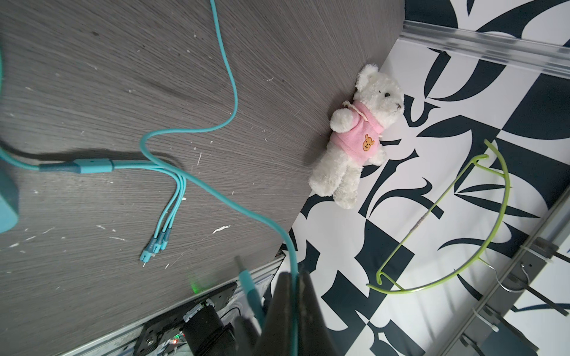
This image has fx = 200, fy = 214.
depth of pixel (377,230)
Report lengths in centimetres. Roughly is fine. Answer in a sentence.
Along the camera's viewing axis, pixel (377,230) is 55cm out.
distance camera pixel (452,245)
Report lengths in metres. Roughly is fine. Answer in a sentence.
The distance from the camera to pixel (452,245) is 0.46m.
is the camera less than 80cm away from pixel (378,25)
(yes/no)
yes
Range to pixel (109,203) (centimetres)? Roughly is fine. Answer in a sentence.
Pixel (109,203) has a depth from the camera of 20cm.
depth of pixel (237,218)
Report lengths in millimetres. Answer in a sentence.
The distance from the camera to pixel (237,218) is 379mm.
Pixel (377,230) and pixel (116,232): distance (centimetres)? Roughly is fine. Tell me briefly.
Straight-line distance, pixel (377,230) to pixel (116,232): 55cm.
